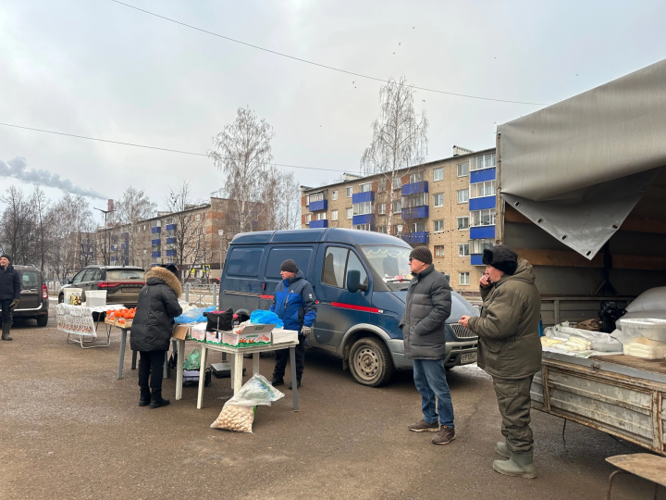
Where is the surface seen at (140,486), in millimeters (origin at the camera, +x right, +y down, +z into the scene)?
(-1492, 1828, 3475)

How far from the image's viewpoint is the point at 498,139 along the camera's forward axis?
471cm

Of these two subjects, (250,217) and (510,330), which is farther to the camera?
(250,217)

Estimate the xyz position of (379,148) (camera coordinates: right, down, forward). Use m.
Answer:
(3.22, -6.97, 30.92)

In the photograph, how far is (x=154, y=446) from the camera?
14.0 feet

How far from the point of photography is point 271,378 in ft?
23.1

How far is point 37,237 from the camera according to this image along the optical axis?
2647 centimetres

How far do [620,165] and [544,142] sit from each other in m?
0.80

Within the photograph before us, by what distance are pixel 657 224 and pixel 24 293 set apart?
13349 mm

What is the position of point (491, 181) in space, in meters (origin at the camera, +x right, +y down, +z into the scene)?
(13.40, -5.74, 37.94)

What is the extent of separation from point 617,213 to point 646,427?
72.8 inches

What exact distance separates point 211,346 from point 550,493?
365 centimetres

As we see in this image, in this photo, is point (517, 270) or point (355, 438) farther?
point (355, 438)

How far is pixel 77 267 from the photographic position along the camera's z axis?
3991cm

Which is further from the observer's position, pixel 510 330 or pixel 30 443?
pixel 30 443

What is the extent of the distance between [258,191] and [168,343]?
29.7 m

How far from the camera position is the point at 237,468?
12.5ft

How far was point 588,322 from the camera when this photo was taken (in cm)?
488

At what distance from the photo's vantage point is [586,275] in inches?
218

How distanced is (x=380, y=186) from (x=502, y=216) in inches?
1310

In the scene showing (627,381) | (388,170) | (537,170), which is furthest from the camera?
(388,170)

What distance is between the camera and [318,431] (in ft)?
15.6

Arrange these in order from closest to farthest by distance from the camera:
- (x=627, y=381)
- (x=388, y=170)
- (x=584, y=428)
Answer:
(x=627, y=381) < (x=584, y=428) < (x=388, y=170)
